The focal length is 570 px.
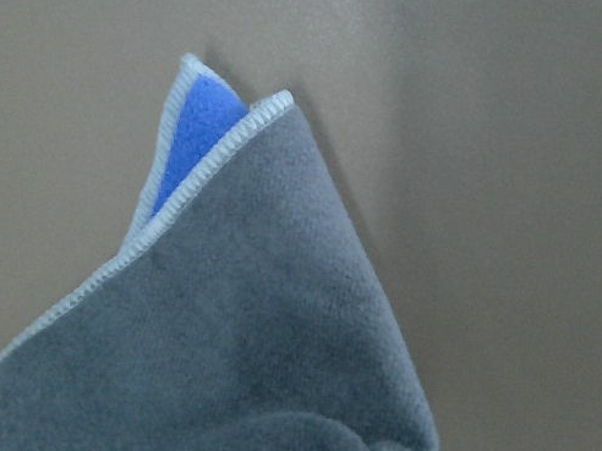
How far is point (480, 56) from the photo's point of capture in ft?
0.619

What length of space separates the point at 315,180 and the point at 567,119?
8.6 cm

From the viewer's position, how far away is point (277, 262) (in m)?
0.188

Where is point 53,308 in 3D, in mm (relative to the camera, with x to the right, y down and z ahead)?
(-86, 29, 201)

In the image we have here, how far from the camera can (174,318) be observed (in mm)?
193

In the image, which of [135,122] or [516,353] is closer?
[516,353]

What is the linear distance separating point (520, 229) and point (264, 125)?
3.60 inches

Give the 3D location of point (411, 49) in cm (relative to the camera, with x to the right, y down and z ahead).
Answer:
(3.8, -6.1, 19.2)

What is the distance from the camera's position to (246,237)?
0.624ft

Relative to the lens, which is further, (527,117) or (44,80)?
(44,80)

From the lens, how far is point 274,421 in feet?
0.607

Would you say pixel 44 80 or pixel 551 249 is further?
pixel 44 80

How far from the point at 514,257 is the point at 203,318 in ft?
0.343

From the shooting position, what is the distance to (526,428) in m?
0.179

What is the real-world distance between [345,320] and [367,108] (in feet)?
0.238

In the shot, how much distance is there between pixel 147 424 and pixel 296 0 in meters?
0.155

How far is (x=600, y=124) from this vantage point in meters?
0.182

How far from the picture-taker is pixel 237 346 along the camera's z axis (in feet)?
0.623

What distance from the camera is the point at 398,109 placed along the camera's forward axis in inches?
7.54

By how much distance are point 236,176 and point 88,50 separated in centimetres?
7.7

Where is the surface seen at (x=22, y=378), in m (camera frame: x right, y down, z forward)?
(-0.094, 0.051, 0.197)
